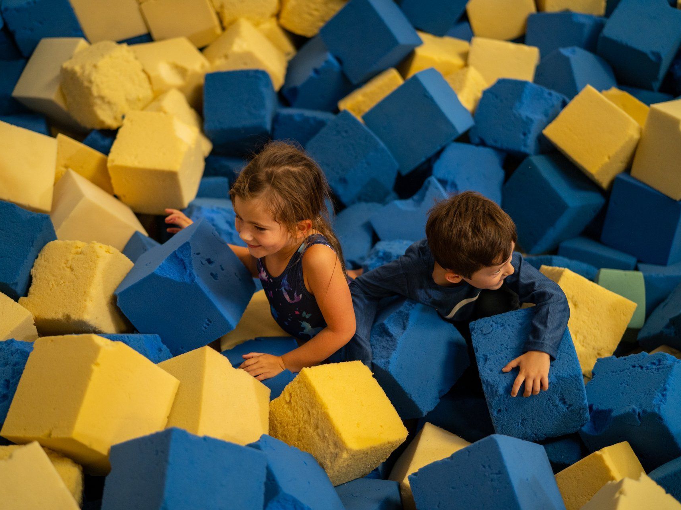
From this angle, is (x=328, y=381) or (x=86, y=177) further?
(x=86, y=177)

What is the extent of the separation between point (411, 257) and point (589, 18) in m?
2.27

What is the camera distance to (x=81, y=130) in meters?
2.98

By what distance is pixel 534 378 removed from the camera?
1.76 metres

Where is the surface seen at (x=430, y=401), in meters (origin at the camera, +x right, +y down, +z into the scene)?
(0.31, 0.50, 2.02)

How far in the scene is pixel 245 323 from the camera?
2342 millimetres

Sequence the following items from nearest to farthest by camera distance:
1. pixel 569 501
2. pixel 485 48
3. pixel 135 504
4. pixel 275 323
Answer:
pixel 135 504 < pixel 569 501 < pixel 275 323 < pixel 485 48

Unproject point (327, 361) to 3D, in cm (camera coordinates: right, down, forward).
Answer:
(-5, 40, 217)

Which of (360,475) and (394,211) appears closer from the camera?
(360,475)

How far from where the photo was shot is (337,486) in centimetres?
180

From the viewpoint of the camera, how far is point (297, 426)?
69.9 inches

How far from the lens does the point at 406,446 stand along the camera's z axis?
6.96 feet

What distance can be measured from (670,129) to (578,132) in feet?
1.23

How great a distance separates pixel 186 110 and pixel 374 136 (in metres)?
1.03

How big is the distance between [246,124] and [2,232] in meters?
1.33

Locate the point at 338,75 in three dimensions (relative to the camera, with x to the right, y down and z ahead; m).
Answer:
(-0.01, -1.03, 3.34)

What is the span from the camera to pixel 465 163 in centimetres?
290

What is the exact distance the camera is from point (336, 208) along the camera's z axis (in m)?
3.05

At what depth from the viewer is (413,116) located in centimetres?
286

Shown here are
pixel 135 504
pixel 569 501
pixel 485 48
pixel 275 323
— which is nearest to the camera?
pixel 135 504

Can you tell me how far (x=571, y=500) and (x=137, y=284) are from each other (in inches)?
58.9

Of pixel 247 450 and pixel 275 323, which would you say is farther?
pixel 275 323

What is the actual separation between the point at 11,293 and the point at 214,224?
846mm
